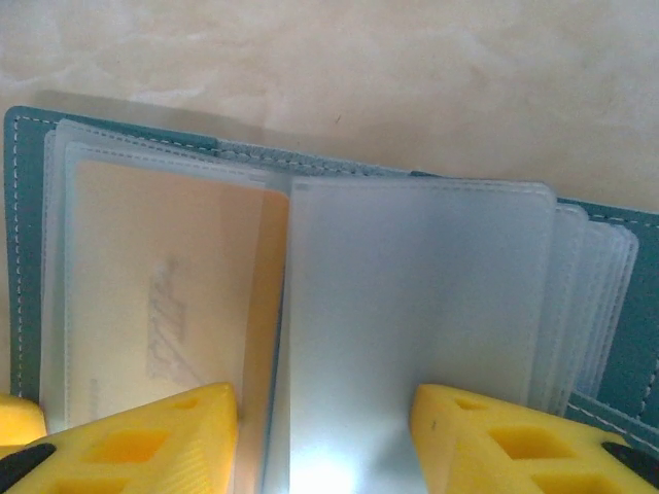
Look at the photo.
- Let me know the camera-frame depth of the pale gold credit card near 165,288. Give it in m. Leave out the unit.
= 0.094
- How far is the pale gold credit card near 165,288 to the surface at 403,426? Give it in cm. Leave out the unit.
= 6.2
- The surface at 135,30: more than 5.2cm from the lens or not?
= yes
